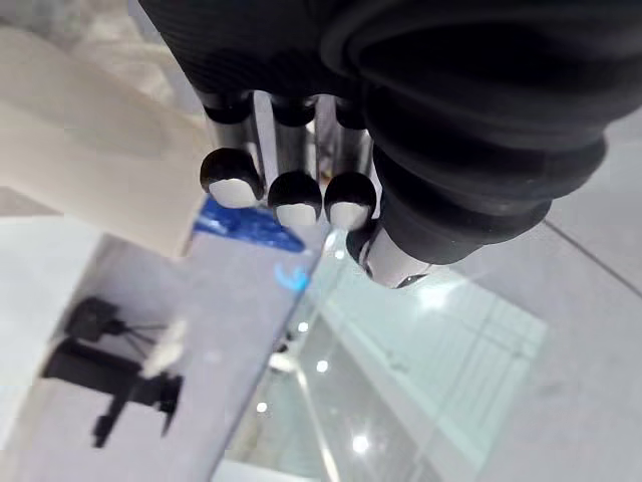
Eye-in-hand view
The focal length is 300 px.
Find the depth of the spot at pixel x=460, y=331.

0.666 metres

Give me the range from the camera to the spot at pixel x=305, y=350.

0.559 metres

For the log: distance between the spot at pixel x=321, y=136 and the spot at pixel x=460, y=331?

0.659 metres

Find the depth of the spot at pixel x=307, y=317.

0.554 metres

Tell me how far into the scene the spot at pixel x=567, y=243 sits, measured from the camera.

0.695 metres

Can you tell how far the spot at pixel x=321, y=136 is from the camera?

0.119 metres

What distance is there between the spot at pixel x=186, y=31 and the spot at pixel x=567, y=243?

0.854 metres

